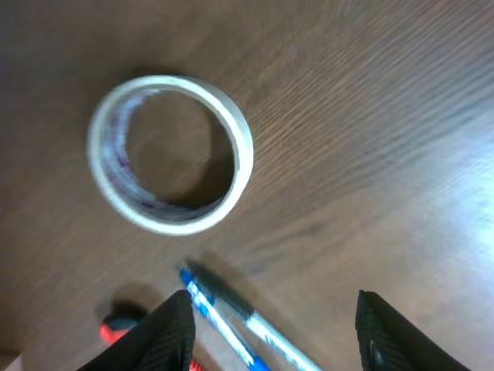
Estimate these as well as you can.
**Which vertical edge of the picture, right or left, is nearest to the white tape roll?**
left

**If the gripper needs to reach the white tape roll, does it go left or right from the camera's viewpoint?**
left

